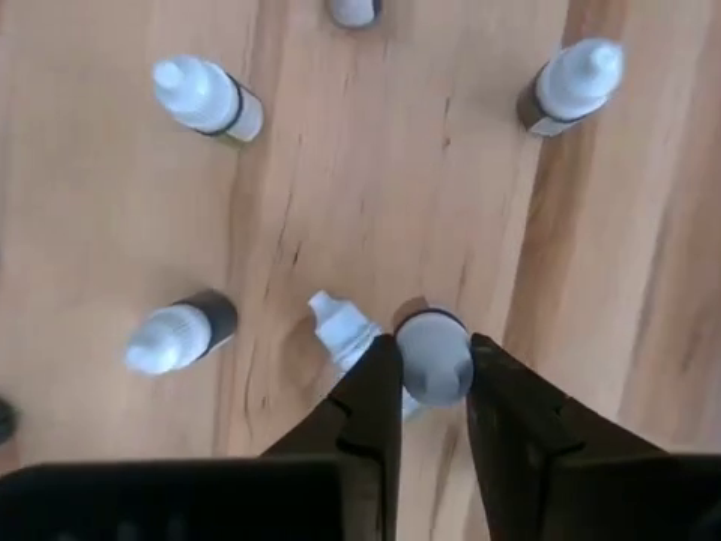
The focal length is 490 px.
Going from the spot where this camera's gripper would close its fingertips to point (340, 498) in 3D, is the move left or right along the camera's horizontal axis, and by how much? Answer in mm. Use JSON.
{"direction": "left", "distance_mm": 19}

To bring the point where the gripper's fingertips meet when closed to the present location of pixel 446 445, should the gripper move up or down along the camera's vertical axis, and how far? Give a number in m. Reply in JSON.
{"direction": "down", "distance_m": 0.042}

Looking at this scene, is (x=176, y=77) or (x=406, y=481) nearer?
(x=176, y=77)

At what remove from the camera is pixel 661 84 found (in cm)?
15.0

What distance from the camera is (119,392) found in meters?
0.177

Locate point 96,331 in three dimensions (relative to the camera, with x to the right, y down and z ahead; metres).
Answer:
(-0.092, 0.021, 0.175)

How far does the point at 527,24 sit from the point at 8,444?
0.231 m

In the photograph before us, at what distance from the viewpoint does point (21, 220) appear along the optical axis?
6.85 inches

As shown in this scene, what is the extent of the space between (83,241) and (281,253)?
69mm

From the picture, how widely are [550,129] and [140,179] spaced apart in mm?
135

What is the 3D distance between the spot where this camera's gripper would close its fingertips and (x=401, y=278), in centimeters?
5.8

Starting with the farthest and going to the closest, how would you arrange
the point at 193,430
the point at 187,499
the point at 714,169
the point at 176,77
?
the point at 193,430 > the point at 714,169 > the point at 176,77 > the point at 187,499

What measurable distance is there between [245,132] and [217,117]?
0.067ft

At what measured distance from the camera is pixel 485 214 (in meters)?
0.159

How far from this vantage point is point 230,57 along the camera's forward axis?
0.162 meters

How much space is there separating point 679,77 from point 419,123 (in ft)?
0.277

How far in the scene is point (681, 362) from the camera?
0.157m

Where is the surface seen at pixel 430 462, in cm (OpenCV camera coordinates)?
(2.5, 6.7, 16.9)

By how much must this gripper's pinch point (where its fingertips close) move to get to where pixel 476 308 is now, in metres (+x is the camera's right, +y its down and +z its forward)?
(0.022, -0.006, 0.054)

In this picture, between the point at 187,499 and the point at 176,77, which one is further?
the point at 176,77

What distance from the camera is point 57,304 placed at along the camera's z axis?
17.6 centimetres

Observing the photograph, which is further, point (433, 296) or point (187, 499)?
point (433, 296)

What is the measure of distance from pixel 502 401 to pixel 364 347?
0.260 ft

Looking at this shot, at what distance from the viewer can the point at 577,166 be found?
0.508 feet

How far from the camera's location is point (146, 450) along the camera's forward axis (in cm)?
17.8

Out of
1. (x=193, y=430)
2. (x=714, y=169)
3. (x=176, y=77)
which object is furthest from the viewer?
(x=193, y=430)

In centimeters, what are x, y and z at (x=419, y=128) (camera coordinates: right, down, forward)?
(2.0, -4.6, 15.9)
